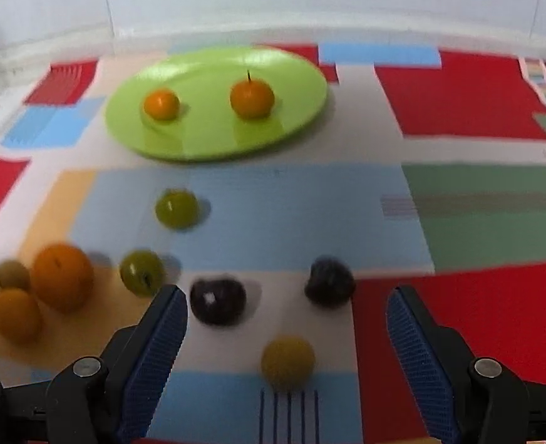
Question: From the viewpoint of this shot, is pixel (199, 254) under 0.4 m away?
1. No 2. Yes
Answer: 2.

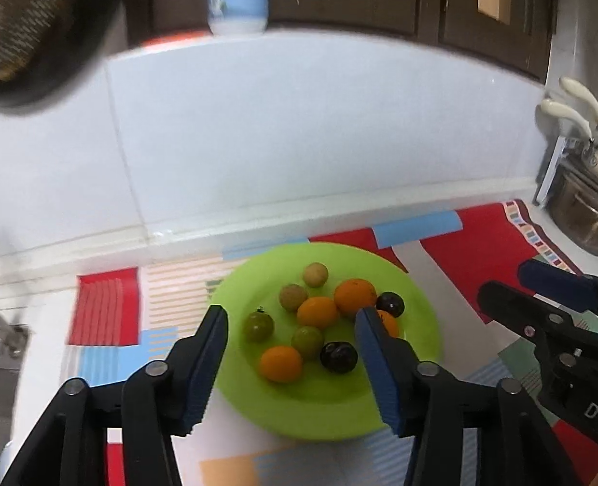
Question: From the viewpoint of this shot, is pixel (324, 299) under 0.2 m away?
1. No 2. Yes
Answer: 1.

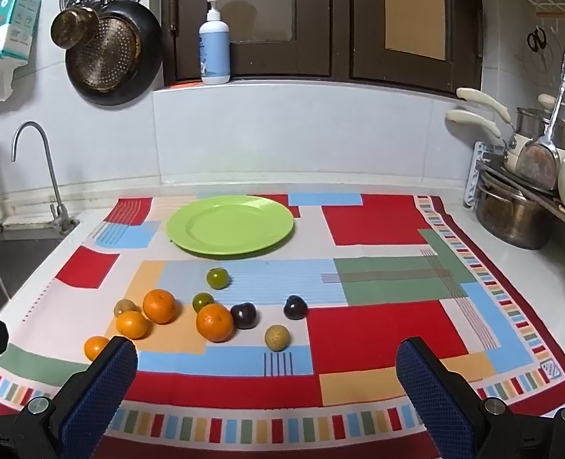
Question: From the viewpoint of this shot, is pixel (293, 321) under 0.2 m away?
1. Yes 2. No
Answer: 2.

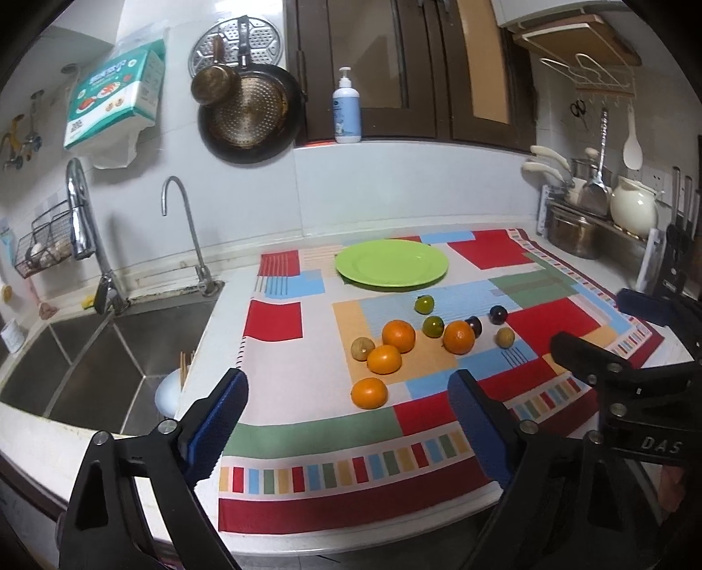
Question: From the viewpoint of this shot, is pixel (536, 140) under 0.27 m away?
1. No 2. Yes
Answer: 1.

